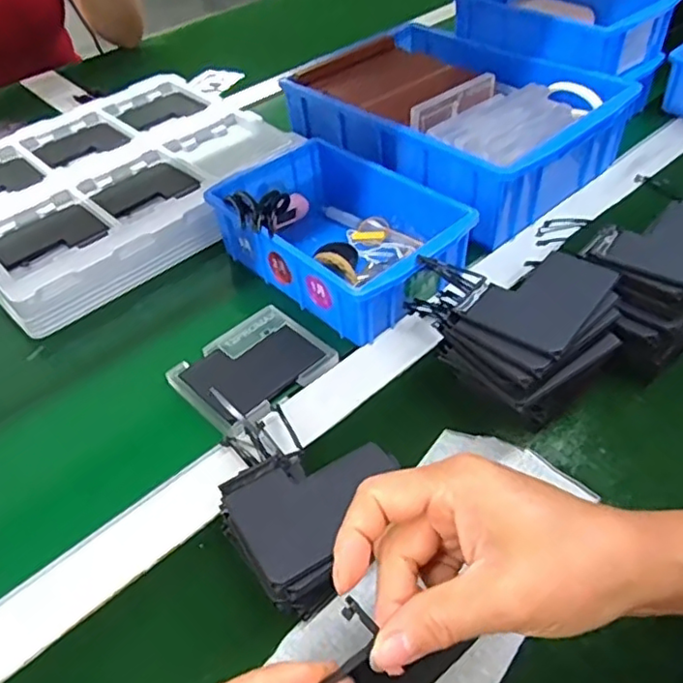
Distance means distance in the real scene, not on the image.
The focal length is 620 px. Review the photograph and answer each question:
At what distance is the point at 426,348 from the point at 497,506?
9.12 inches

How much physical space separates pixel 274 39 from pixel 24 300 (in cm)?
82.1

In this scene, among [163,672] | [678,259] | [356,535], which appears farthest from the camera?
[678,259]

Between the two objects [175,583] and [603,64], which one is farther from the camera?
[603,64]

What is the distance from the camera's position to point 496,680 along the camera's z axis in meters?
0.300

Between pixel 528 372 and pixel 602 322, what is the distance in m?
0.068

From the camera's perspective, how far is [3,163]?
63.4cm

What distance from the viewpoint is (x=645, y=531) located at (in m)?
0.237

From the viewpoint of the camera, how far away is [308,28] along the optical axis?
1.095 metres

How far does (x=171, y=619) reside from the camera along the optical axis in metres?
0.335

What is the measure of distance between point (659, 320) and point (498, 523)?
24.0 cm

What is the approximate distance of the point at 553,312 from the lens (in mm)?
382

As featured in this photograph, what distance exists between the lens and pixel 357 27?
3.545 feet

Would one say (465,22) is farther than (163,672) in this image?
Yes

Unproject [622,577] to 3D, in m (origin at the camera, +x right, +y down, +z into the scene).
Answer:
(0.102, 0.086, 0.226)

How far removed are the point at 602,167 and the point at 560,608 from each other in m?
0.523

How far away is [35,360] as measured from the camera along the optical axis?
1.600 ft

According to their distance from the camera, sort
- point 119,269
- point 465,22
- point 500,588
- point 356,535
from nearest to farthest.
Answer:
point 500,588
point 356,535
point 119,269
point 465,22

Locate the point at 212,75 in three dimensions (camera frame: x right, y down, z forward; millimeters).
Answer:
(-169, -348, 812)

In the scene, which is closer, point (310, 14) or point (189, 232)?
point (189, 232)

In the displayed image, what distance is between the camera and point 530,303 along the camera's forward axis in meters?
0.387

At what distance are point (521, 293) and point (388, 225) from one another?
0.648 feet

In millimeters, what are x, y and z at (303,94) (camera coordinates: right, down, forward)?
(-38, -245, 614)
